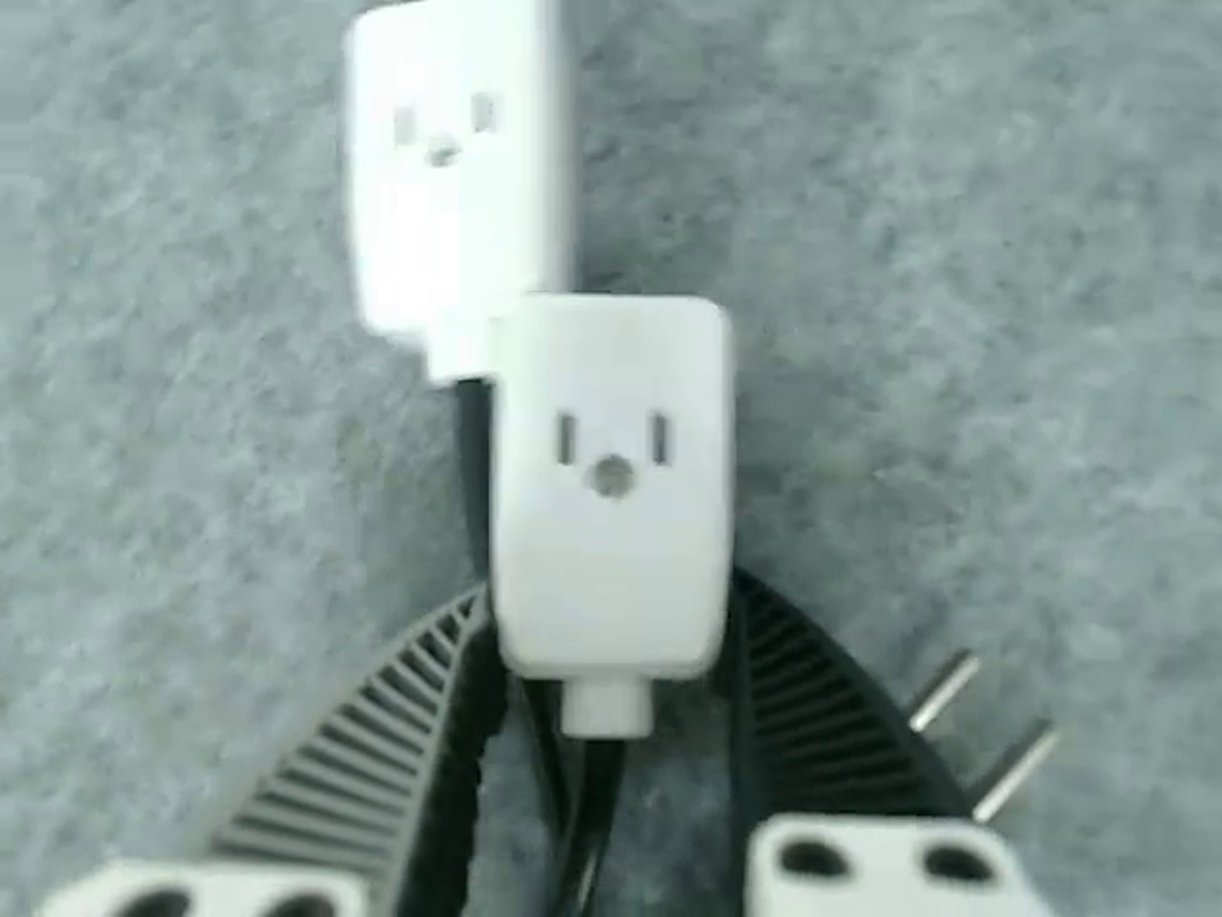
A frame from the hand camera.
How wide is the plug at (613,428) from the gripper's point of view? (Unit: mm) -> 29
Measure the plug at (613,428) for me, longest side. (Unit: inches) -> 2.2
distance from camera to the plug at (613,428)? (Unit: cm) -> 10.7
